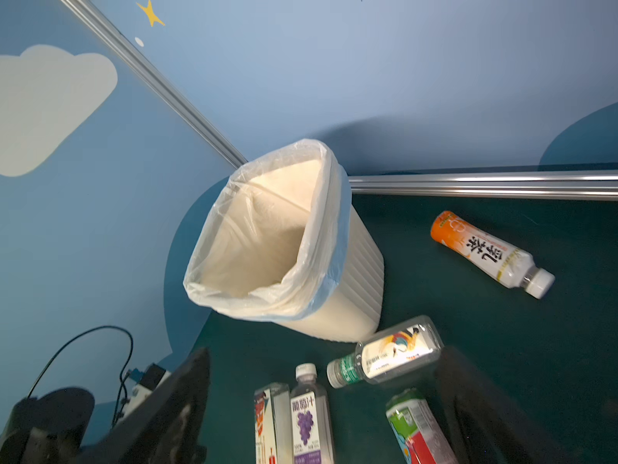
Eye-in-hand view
Prompt: how much to nudge the hand left or right for the white cap seen at (x=542, y=279)
A) 0.323 m to the right B) 0.323 m to the left
Response: A

Prompt: How far forward of the tool tip is the white cap seen at (x=542, y=279), along the tool axis?
A) 0.131 m B) 0.439 m C) 0.072 m D) 0.240 m
Response: D

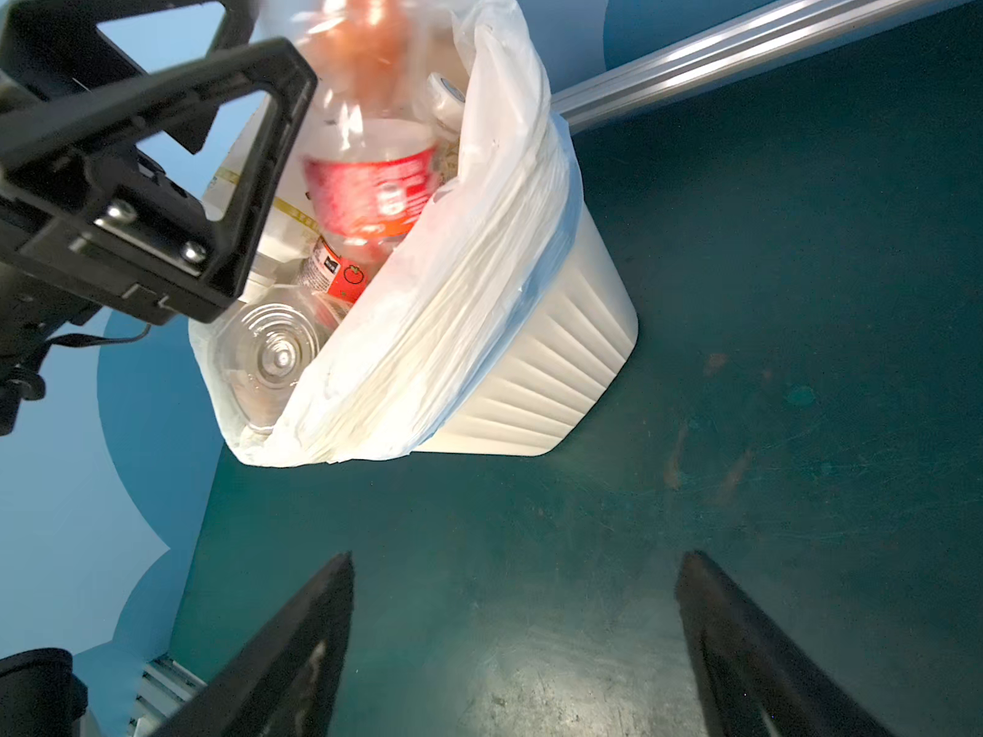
Prompt: how much to nudge the hand left or right for the white bag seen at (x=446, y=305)
A) 0.028 m to the right B) 0.028 m to the left
Response: B

Prompt: How far forward of the tool tip is the white bag, along the tool axis?
A) 0.052 m B) 0.024 m C) 0.113 m
Response: C

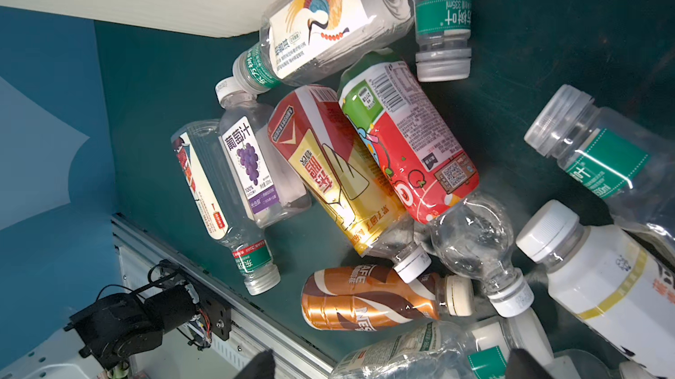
Prompt: how much to nudge the hand left or right for the white cap seen at (x=555, y=220)
A) 0.109 m to the left B) 0.109 m to the right
Response: B

Prompt: How far forward of the tool tip is the white cap seen at (x=555, y=220), along the tool axis?
A) 0.107 m B) 0.196 m C) 0.058 m
Response: A

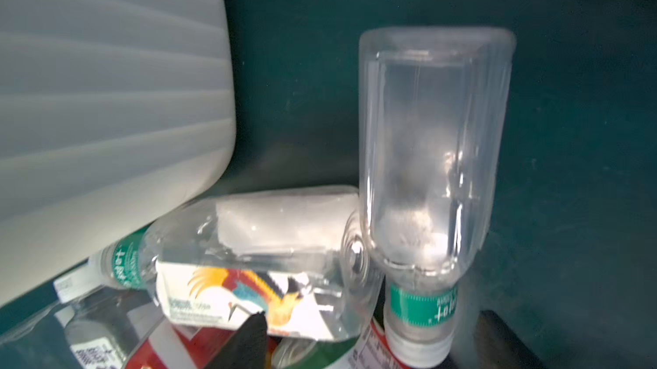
Prompt: how much to nudge the hand left or right for the white cap seen at (x=421, y=356)
A) 0.030 m to the left B) 0.030 m to the right
Response: B

Prompt: How far forward of the tool tip is the white cap seen at (x=421, y=356), along the tool axis?
A) 0.017 m B) 0.036 m
Response: B

